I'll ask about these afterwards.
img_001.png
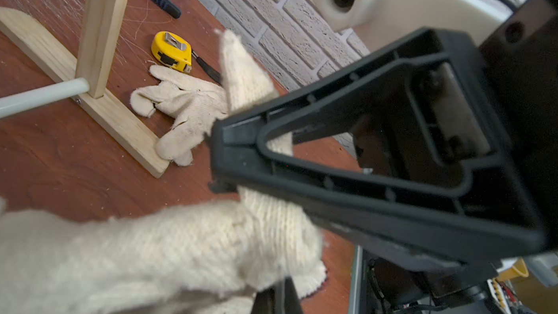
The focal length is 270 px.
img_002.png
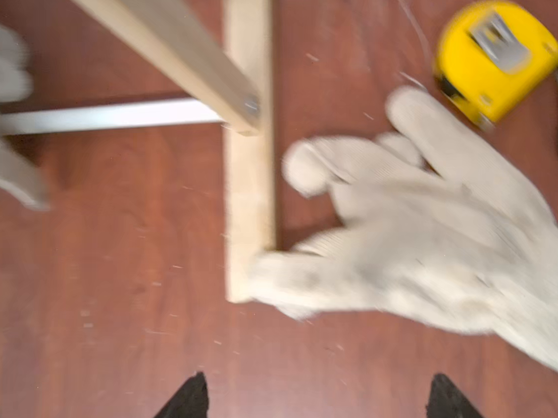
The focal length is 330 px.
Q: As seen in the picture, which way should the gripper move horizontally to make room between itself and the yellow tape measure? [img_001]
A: right
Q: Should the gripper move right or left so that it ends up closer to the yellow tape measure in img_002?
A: right
